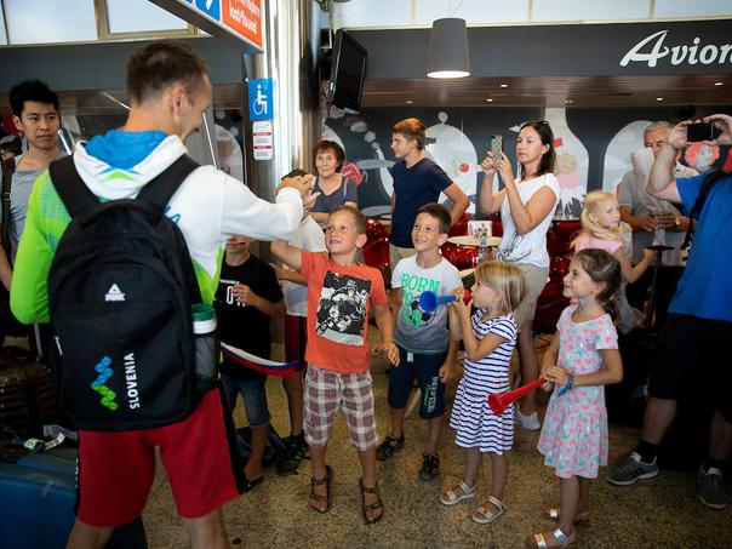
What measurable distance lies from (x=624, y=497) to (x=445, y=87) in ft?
22.1

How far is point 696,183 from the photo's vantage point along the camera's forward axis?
2606 mm

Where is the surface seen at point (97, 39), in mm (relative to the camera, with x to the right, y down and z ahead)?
(-3575, -3130, 6938)

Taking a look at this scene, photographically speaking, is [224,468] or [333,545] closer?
[224,468]

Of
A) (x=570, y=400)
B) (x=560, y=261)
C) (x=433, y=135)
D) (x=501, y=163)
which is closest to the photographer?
(x=570, y=400)

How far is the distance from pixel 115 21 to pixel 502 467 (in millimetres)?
7360

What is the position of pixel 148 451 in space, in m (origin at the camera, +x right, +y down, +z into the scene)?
(-0.60, 0.49, 1.45)

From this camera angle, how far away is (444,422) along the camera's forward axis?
341 centimetres

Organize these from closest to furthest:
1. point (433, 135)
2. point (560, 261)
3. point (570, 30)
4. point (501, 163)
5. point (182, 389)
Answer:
1. point (182, 389)
2. point (501, 163)
3. point (560, 261)
4. point (570, 30)
5. point (433, 135)

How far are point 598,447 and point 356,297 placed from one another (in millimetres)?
1177

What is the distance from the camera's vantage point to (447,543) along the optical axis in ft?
7.45

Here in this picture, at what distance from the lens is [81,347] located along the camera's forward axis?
1261 mm

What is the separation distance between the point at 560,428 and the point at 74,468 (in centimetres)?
187

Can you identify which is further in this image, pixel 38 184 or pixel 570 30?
pixel 570 30

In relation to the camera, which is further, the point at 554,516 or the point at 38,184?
the point at 554,516

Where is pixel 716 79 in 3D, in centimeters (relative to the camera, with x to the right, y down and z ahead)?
(458, -255, 704)

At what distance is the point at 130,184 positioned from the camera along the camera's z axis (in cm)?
128

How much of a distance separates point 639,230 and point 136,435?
3745 mm

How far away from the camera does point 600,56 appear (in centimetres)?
648

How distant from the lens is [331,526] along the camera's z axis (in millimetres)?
2358

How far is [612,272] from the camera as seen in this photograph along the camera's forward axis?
7.32 ft

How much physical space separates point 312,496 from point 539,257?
1790mm

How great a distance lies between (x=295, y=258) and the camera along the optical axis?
91.4 inches
